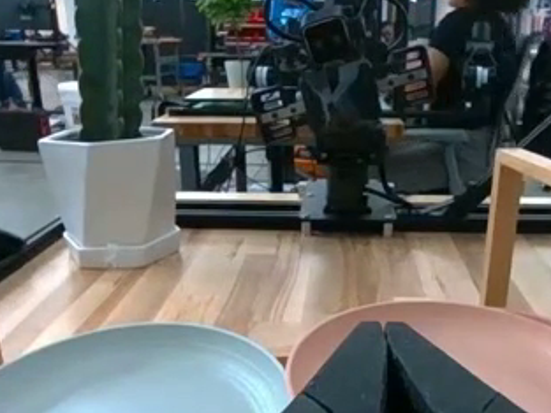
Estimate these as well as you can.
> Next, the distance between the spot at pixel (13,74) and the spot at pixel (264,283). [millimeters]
About 5174 millimetres.
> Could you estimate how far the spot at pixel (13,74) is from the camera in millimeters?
About 5146 millimetres.
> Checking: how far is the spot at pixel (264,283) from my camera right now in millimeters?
About 605 millimetres.
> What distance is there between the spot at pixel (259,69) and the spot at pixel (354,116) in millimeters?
About 1300 millimetres.
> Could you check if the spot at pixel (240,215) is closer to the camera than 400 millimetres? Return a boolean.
False
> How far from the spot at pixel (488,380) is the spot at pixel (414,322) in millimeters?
About 69 millimetres.
